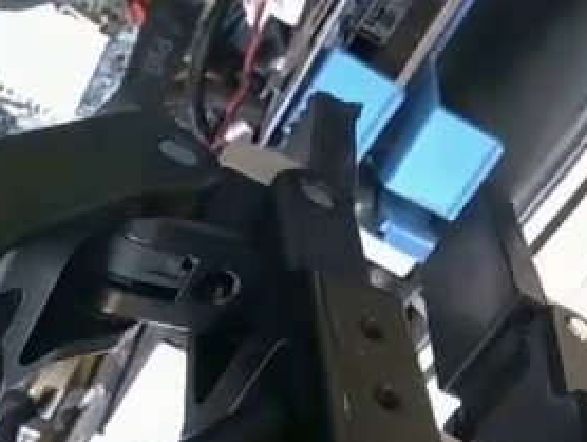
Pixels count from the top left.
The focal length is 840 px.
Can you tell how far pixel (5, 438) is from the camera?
That's 41.5 centimeters.
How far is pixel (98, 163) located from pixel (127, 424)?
17.8 centimeters or so.
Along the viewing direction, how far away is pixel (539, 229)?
Around 21.1 centimeters.
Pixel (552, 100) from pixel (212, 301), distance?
Just about 16.0 centimeters.
